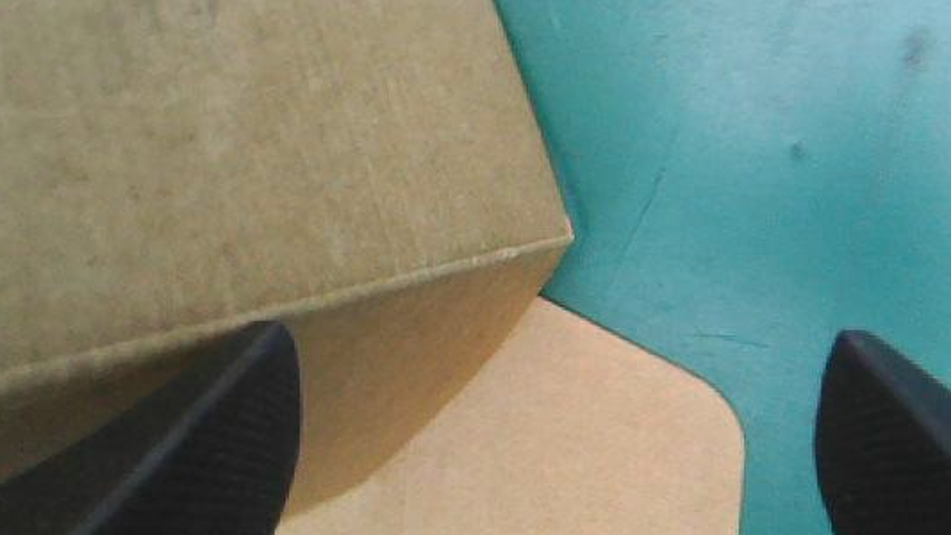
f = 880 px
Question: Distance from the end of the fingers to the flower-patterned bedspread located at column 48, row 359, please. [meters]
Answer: no flower-patterned bedspread in this image

